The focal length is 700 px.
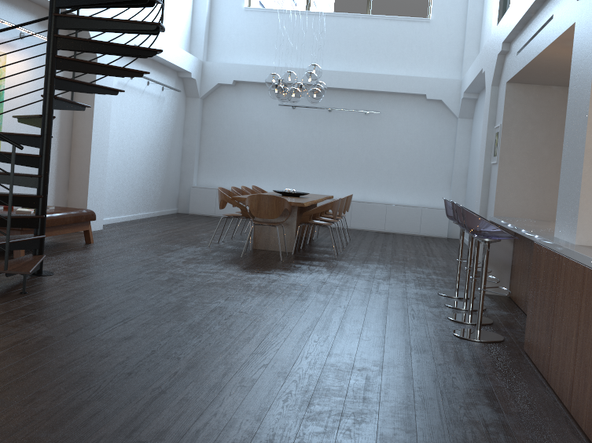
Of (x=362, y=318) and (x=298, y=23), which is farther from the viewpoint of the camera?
(x=298, y=23)

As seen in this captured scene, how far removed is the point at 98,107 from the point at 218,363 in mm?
7078

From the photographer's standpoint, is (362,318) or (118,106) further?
(118,106)

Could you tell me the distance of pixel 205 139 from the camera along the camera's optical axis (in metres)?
15.6

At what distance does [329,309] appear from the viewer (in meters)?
6.07

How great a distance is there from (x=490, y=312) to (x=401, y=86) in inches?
352

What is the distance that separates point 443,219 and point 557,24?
29.0 ft

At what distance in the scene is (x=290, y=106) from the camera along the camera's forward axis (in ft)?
49.4

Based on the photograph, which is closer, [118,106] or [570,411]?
[570,411]

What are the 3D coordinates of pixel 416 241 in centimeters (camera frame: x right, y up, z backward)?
(230, -38, -1323)

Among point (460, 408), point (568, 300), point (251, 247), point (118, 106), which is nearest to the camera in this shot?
point (460, 408)

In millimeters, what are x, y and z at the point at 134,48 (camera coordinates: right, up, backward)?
(-1546, 1666, -6724)

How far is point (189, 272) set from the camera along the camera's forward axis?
747 centimetres

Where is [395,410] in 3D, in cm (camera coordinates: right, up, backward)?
(51, -97, -358)

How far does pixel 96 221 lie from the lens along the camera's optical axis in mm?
10662

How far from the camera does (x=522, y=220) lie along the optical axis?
702cm

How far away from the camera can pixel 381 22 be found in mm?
14888

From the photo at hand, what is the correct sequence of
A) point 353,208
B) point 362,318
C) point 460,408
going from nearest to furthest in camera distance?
point 460,408 < point 362,318 < point 353,208

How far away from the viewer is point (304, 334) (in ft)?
16.6

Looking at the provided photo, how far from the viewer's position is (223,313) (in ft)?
18.2

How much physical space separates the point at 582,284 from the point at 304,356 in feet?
5.77

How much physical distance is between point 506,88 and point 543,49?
2275 millimetres

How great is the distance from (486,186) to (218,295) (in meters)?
4.71
